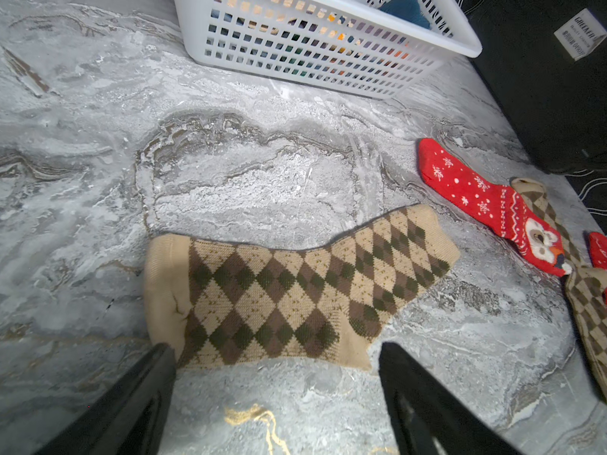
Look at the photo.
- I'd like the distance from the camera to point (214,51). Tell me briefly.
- Looks like 22.8 centimeters.
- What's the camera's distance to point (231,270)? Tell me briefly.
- Roughly 18.3 centimeters from the viewpoint.
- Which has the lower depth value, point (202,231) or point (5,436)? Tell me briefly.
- Point (5,436) is the nearer one.
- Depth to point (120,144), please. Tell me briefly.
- It's about 18.3 centimeters away.
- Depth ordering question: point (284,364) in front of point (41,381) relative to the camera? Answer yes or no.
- no
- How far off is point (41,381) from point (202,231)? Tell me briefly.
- It comes to 11.4 centimeters.
